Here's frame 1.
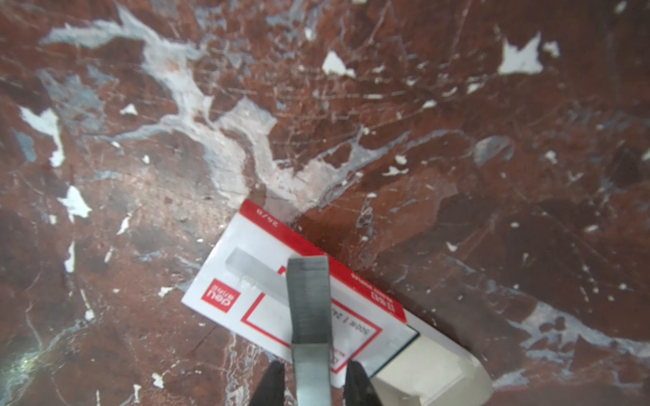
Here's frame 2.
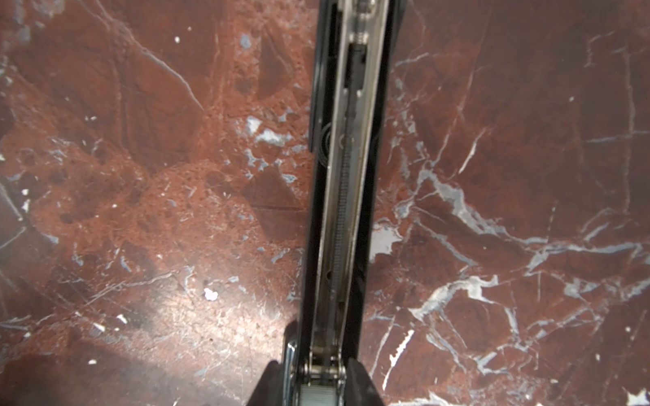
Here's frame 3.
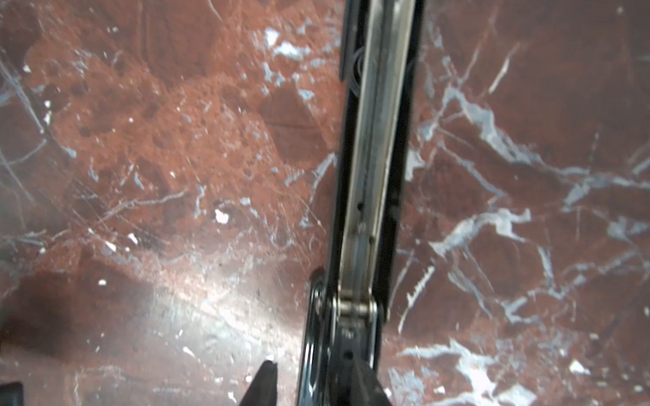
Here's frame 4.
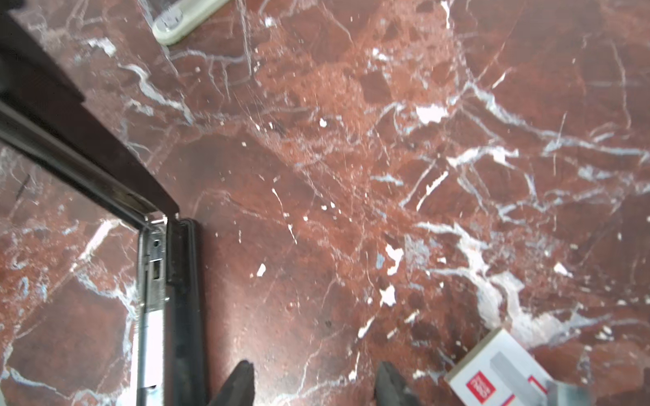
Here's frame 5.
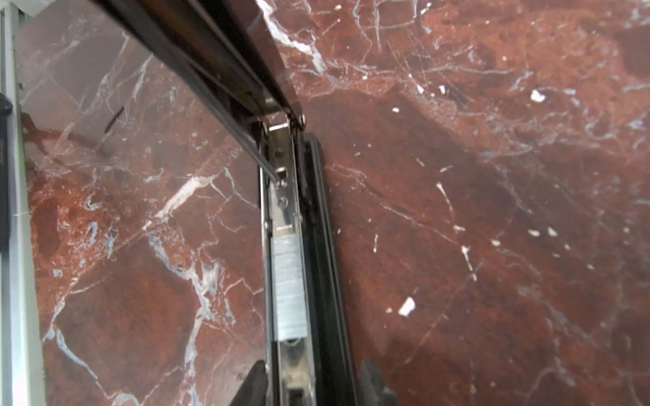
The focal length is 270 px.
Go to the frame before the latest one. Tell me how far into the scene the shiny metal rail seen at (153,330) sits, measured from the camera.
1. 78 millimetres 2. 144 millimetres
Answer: 2.
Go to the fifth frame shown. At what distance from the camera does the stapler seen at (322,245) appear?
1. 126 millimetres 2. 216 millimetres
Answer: 1.
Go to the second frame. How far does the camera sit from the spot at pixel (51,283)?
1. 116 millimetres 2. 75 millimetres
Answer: 1.
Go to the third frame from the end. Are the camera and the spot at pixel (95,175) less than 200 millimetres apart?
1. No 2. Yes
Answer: 2.
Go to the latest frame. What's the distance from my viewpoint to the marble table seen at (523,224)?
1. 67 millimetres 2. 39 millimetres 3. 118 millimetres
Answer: 3.
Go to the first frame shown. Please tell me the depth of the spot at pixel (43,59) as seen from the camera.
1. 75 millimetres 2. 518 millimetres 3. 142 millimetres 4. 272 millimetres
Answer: 1.
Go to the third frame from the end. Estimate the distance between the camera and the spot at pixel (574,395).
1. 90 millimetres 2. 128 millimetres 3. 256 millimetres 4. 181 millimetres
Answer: 2.
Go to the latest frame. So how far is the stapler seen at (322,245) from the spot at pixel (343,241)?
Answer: 12 millimetres.
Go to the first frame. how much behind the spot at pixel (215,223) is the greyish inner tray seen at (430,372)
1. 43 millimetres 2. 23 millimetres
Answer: 2.
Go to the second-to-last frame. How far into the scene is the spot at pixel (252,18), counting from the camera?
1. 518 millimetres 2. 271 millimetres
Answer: 2.
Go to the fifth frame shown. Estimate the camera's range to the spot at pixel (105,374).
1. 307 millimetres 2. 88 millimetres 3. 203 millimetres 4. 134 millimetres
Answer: 4.
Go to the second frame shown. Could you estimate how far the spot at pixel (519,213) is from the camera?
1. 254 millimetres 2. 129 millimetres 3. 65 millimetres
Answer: 2.
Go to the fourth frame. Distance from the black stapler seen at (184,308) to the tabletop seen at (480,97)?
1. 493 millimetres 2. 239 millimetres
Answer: 2.
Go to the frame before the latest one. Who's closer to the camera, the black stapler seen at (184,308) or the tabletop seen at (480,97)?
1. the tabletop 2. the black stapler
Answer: 2.
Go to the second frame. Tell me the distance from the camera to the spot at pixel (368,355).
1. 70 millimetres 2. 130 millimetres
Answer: 2.
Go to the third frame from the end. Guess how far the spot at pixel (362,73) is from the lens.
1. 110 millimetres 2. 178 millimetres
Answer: 1.
